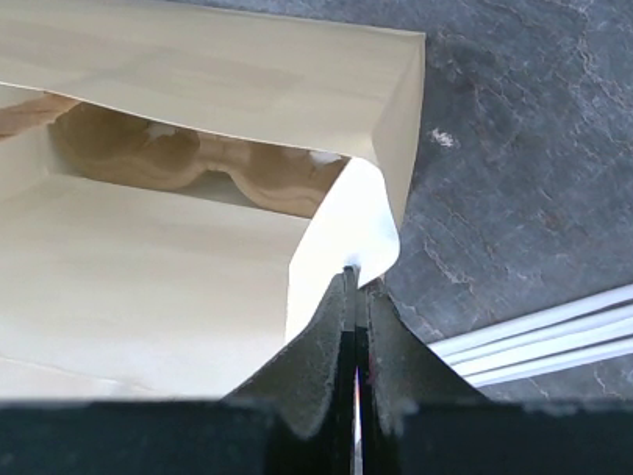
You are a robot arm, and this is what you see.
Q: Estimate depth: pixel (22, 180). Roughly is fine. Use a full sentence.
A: As far as I can tell, pixel (22, 180) is 35 centimetres from the camera.
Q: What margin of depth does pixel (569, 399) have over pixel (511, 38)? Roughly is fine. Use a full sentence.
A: Depth-wise, pixel (569, 399) exceeds pixel (511, 38) by 7 centimetres.
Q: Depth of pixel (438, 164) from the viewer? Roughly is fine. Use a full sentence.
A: Relative to the camera, pixel (438, 164) sits at a depth of 38 centimetres.
